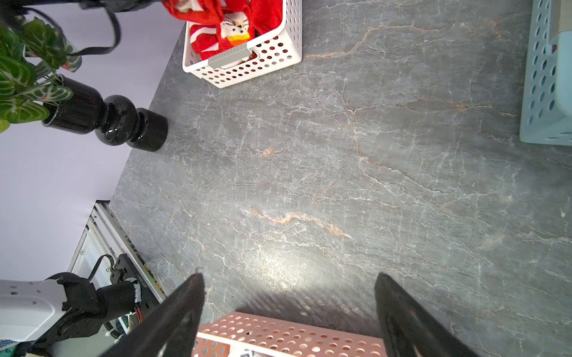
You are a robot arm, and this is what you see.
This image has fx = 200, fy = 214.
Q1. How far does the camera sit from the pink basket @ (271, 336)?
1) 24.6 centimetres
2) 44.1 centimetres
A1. 1

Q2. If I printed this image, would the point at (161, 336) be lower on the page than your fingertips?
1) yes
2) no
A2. 1

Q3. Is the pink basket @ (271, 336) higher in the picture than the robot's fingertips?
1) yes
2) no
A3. 2

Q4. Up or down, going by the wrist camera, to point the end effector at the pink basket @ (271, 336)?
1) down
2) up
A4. 1

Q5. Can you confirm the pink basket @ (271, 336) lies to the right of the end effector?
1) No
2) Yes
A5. 1

